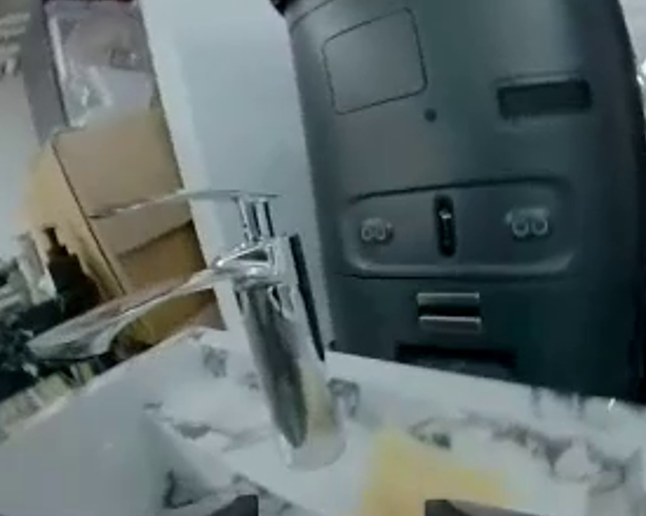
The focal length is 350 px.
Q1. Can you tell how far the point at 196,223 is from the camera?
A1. Somewhere near 77.6 centimetres.

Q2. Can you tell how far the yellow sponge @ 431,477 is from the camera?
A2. Somewhere near 18.2 centimetres.

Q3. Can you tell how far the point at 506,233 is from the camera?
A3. Somewhere near 46.8 centimetres.

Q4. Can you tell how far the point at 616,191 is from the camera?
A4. Somewhere near 38.7 centimetres.

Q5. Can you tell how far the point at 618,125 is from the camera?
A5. Somewhere near 37.3 centimetres.

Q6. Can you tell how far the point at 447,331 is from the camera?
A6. Somewhere near 54.9 centimetres.

